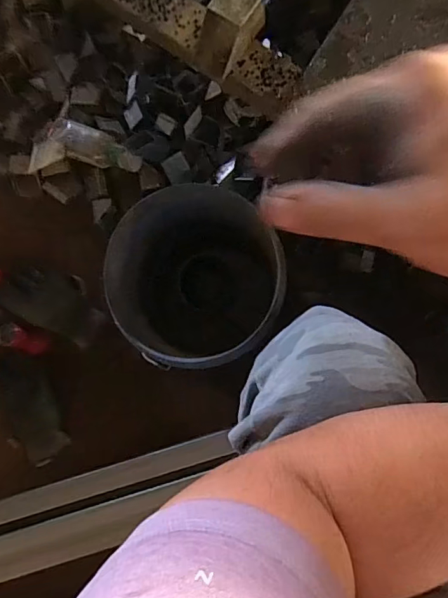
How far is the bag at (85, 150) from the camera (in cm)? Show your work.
Endpoints: (30, 159), (141, 157)
Real size ≈ 21.2 cm
Apparent size = √((141 − 30)² + (159 − 157)²) = 111 px
Focal length ≈ 450 px
Depth = focal length × real size / apparent size = 450 × 21.2 / 111 = 85.9 cm
